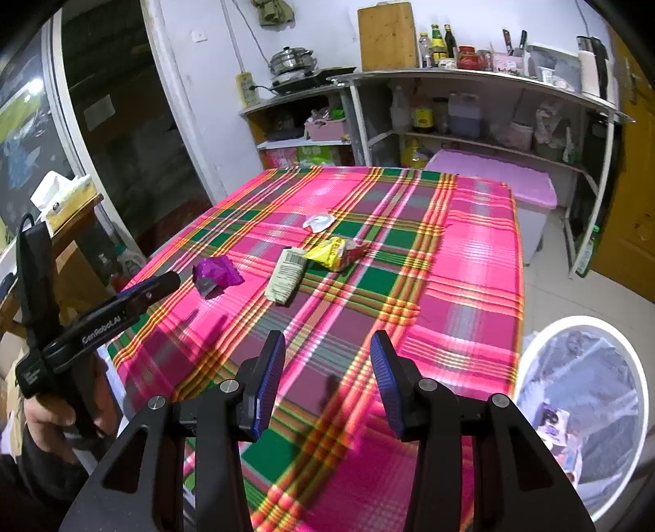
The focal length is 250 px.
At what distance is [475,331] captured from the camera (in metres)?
0.186

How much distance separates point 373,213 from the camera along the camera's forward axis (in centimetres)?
35.3

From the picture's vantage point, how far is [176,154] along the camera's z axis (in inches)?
99.93

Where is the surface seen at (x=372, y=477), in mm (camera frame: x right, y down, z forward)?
(31, 135, 126)

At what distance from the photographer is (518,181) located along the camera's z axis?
68.4cm

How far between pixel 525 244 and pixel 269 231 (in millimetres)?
917

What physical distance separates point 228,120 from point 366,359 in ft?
4.824

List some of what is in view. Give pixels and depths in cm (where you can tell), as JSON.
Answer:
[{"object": "desk", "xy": [470, 262], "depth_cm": 24.3}, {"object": "bin", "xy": [638, 368]}, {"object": "purple wrapper", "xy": [215, 275], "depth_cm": 28.9}]

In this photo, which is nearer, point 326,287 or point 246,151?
point 326,287

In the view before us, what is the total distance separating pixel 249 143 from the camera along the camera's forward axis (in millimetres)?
1311

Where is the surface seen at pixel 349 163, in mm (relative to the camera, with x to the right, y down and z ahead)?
(116, -554, 1168)

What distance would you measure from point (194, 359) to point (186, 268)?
0.634 ft

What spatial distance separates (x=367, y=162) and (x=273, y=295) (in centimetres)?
97.7

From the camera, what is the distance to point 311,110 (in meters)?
1.078

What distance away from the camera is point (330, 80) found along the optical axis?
893 millimetres

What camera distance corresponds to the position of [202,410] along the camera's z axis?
0.206 feet

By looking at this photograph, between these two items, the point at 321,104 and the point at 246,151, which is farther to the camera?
the point at 246,151

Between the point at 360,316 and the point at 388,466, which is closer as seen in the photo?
the point at 388,466
